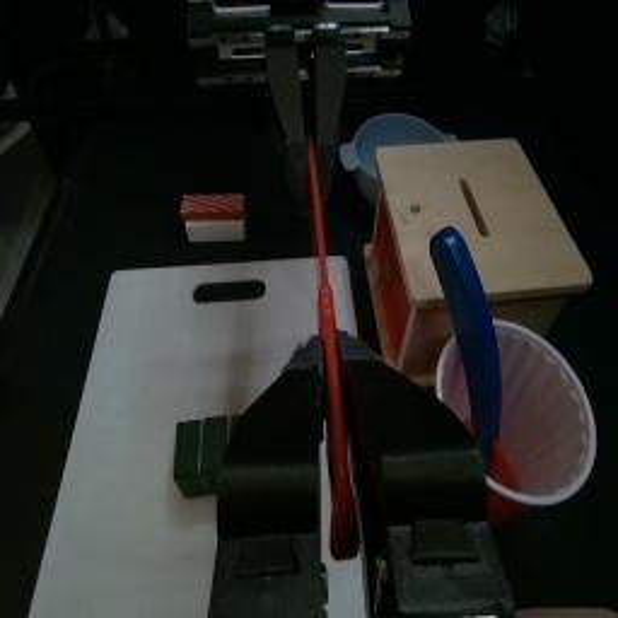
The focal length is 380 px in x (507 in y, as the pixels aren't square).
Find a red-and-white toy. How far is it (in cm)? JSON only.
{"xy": [216, 220], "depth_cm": 44.7}
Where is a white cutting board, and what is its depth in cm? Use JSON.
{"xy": [172, 365], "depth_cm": 37.6}
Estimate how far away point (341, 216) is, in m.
0.486
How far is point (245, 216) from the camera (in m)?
0.454
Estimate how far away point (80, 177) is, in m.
0.515
